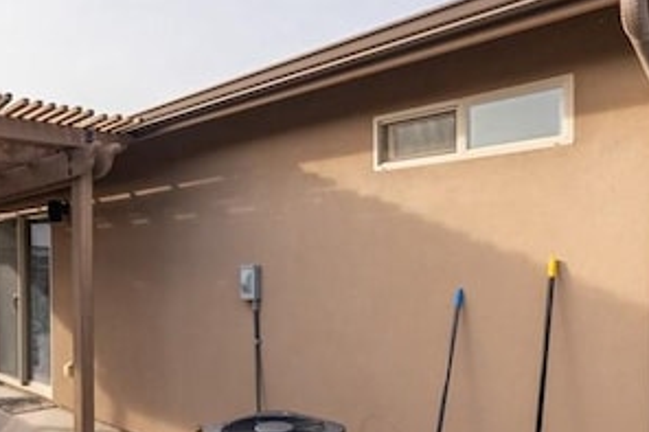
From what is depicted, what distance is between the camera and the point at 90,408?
467 cm

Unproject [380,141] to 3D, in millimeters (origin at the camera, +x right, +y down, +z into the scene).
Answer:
(328, -445, 4004)

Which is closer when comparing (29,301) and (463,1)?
(463,1)

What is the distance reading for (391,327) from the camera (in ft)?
12.7

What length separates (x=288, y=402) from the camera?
176 inches

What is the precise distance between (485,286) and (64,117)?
3162 mm

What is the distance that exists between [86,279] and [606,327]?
3567mm

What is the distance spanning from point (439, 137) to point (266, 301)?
1.79 m

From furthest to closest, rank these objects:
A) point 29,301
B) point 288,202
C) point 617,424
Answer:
1. point 29,301
2. point 288,202
3. point 617,424

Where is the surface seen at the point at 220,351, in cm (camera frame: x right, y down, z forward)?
(-86, 111, 503)

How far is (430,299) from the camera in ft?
12.1

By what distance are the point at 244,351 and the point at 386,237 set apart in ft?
5.35

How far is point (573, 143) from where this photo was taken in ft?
10.5

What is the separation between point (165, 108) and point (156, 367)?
2.38 metres

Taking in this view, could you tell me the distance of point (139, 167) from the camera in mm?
5959

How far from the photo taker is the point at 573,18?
3241 mm

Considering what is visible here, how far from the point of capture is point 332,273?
13.9ft

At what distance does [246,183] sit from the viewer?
4885mm

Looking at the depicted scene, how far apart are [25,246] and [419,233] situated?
19.4 ft

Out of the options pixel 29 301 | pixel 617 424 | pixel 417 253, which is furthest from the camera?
pixel 29 301

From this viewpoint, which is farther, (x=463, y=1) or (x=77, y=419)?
(x=77, y=419)

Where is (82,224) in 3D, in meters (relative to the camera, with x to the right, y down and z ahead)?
(-1.90, 0.07, 4.81)

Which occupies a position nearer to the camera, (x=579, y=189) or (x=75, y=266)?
(x=579, y=189)
